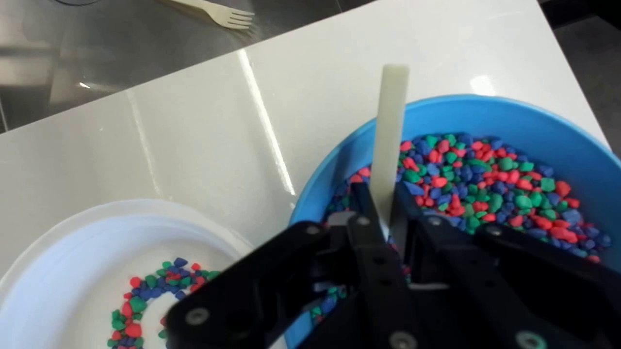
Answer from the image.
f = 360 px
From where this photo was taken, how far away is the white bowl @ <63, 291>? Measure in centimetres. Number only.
19.5
